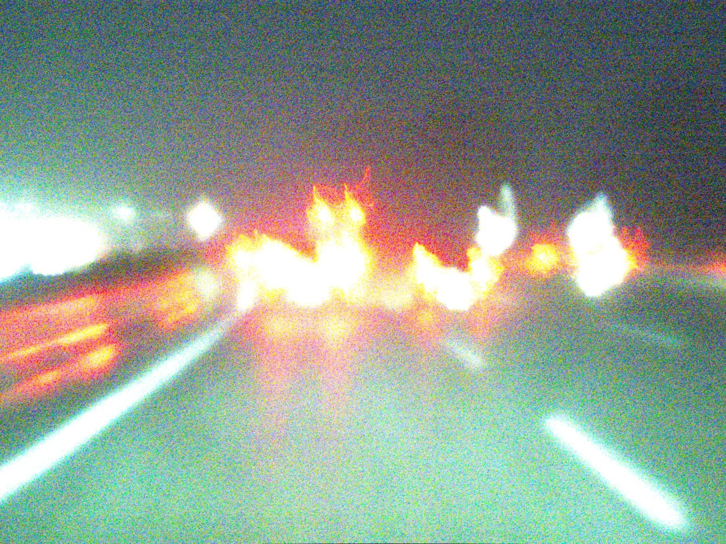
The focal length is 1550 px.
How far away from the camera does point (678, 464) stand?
34.8ft

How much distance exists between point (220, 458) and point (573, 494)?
276 centimetres

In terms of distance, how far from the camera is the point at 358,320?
32978 millimetres

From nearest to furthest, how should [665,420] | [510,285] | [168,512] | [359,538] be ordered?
[359,538]
[168,512]
[665,420]
[510,285]

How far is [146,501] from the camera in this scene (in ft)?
29.7

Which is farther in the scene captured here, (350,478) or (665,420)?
(665,420)

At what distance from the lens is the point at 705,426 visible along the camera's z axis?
508 inches

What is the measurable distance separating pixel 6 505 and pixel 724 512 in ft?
13.7

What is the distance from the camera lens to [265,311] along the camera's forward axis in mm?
32784

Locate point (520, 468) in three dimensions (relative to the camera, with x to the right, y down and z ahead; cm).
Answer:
(106, 131, 1044)

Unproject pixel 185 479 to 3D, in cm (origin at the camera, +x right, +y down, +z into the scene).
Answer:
(-113, 132, 993)

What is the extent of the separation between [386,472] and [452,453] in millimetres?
1080

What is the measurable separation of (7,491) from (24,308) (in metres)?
7.32

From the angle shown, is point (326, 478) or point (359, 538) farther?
point (326, 478)

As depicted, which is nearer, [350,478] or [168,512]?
[168,512]

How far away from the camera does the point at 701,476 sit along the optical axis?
10.2m

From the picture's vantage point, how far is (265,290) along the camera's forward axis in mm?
32881

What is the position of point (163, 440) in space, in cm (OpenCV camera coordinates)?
(-153, 128, 1192)

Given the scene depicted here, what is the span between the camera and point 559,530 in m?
8.30

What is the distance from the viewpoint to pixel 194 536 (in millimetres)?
8029

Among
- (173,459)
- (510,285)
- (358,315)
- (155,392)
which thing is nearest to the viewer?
(173,459)

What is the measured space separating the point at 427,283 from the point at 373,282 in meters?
4.50

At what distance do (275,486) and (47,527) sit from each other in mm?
1628
